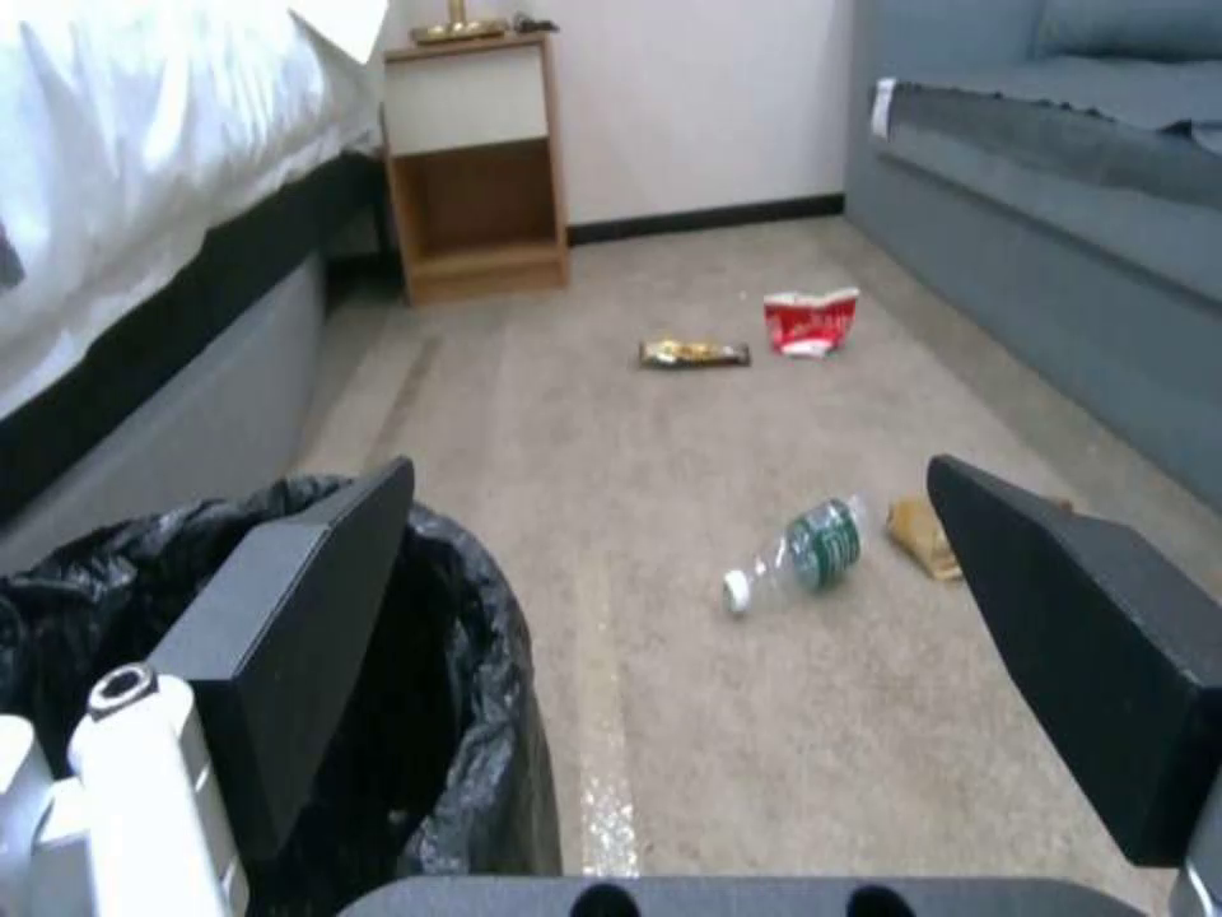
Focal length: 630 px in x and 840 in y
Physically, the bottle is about one hundred sixty-nine millimetres in length.
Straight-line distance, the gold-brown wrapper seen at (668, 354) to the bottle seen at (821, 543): five hundred fifty-seven millimetres.
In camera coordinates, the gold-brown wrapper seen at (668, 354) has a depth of one thousand one hundred fifty-six millimetres.
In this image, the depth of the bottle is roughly six hundred fifty-five millimetres.
